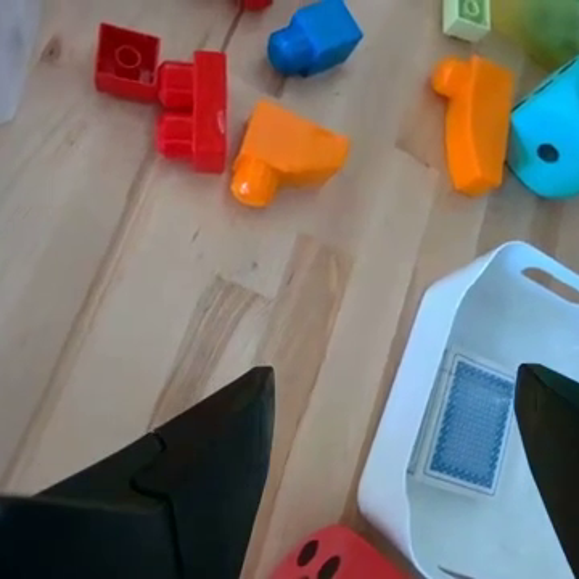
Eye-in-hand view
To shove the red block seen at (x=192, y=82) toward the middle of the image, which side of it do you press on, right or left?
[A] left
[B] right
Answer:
A
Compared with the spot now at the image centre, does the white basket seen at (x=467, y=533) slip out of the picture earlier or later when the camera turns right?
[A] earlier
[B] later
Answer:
B
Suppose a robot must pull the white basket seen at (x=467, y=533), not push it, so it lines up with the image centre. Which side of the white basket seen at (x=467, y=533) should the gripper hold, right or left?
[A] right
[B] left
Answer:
B
